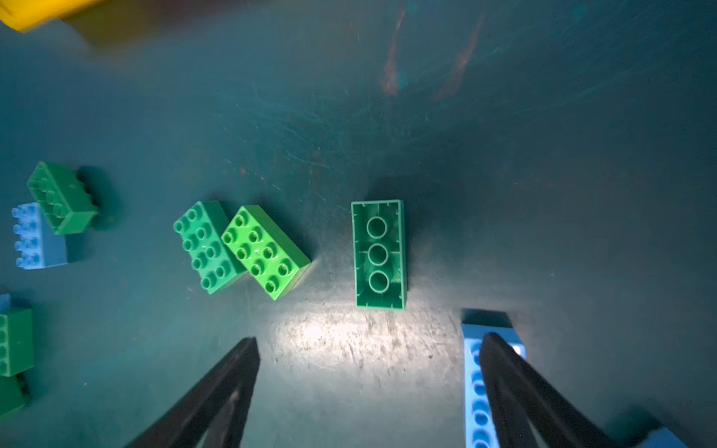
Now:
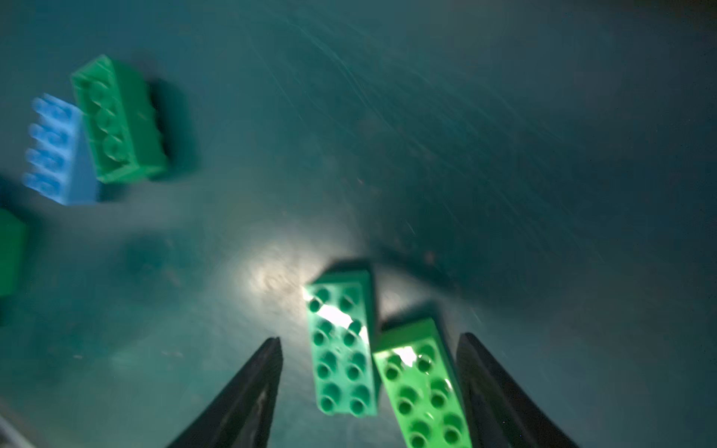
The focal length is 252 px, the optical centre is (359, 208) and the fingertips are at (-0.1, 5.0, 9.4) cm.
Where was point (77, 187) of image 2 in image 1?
[50, 254]
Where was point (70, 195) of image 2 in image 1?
[45, 259]
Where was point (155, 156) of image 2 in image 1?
[87, 207]
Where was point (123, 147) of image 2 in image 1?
[63, 207]
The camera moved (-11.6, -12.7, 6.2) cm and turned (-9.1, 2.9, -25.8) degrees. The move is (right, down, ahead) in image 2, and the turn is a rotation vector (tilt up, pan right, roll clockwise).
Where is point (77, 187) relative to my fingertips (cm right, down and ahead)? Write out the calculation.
Same point in image 1: (50, 254)
Lens distortion: small
With the camera's turn undone = (50, 254) rotated by (9.1, -2.9, 25.8) degrees = (28, 62)
Parallax in y = 62 - 187 = -125 px
Pixels from centre = 62 - 208 = -146 px
Depth = (focal length × move down - pixels from centre × move ahead) / parallax = (252 × (-12.7) - (-146) × 6.2) / (-125) = (-3200.4 - (-905.2)) / (-125) = -2295.2 / (-125) = 18.4 cm
Right of the camera ≈ -20.7 cm
Down from the camera ≈ -1.4 cm
From the fingertips = (right, down, depth) - fingertips = (-20.7, -1.4, 18.4) - (-0.1, 5.0, 9.4) = (-20.6, -6.4, 9.0) cm
Between the fingers? no
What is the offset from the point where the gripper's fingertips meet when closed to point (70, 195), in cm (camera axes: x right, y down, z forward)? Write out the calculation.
Same point in image 1: (45, 259)
Lens distortion: small
With the camera's turn undone = (45, 259) rotated by (9.1, -2.9, 25.8) degrees = (21, 64)
Parallax in y = 64 - 195 = -131 px
Pixels from centre = 64 - 208 = -144 px
Depth = (focal length × move down - pixels from centre × move ahead) / parallax = (252 × (-12.7) - (-144) × 6.2) / (-131) = (-3200.4 - (-892.8)) / (-131) = -2307.6 / (-131) = 17.6 cm
Right of the camera ≈ -20.3 cm
Down from the camera ≈ -0.8 cm
From the fingertips = (right, down, depth) - fingertips = (-20.3, -0.8, 17.6) - (-0.1, 5.0, 9.4) = (-20.2, -5.8, 8.2) cm
Between the fingers? no
